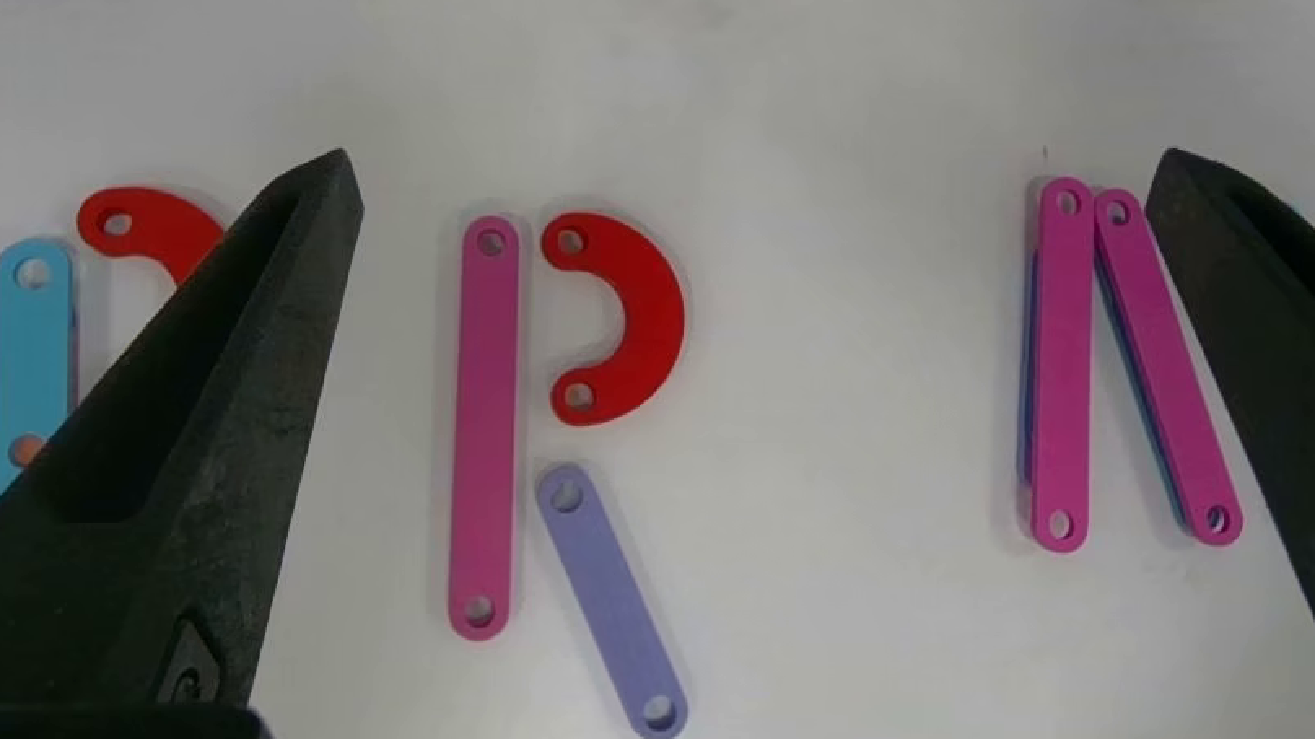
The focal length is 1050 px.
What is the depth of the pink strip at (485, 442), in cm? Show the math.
True size ≈ 12.9 cm
Endpoints: (478, 639), (495, 218)
Size in the image = √((495 − 478)² + (639 − 218)²) = 421 px
Depth = focal length × true size ÷ size in the image = 1050 × 12.9 ÷ 421 = 32.2 cm
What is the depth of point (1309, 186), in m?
0.41
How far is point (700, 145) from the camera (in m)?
0.37
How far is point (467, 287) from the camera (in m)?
0.33
